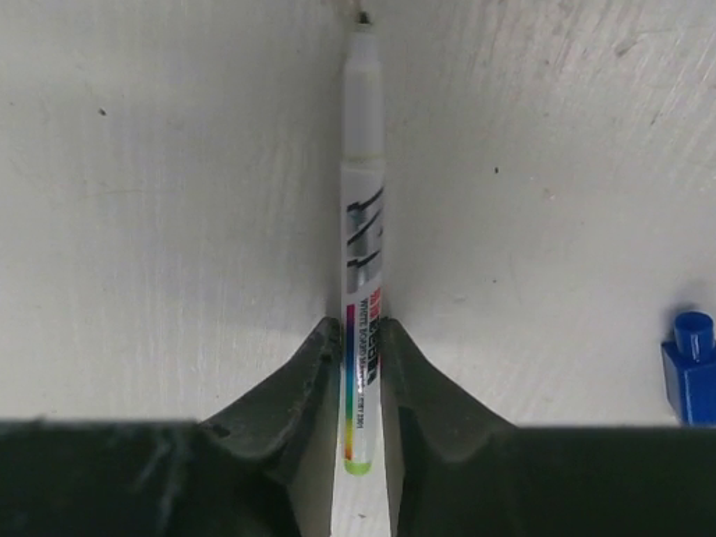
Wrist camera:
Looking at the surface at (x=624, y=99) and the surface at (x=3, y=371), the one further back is the surface at (x=3, y=371).
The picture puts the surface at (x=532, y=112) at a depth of twelve centimetres.
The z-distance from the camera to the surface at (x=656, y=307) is fourteen centimetres.
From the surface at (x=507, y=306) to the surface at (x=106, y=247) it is eleven centimetres.
